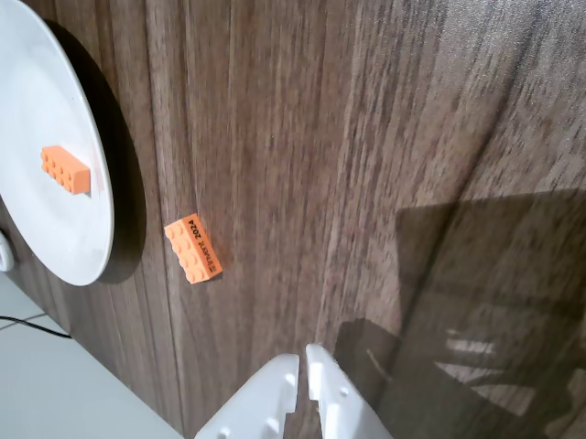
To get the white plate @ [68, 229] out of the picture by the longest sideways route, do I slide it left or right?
right

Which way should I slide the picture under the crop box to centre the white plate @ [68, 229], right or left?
right

